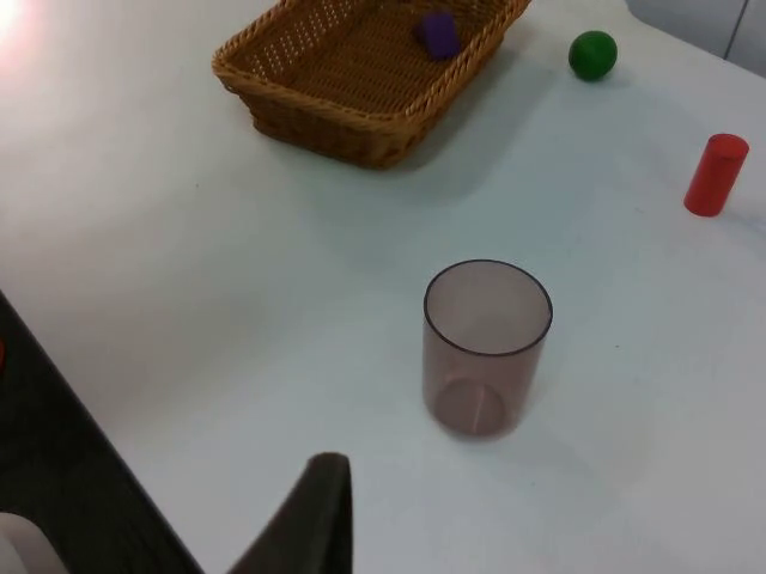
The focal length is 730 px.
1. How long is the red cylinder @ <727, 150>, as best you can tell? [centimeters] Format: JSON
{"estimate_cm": 6.5}
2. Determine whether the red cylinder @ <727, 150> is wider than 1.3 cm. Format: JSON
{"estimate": true}
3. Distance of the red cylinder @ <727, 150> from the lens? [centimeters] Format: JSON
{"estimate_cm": 54.1}
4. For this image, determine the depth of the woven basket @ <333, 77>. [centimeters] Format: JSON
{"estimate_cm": 70.2}
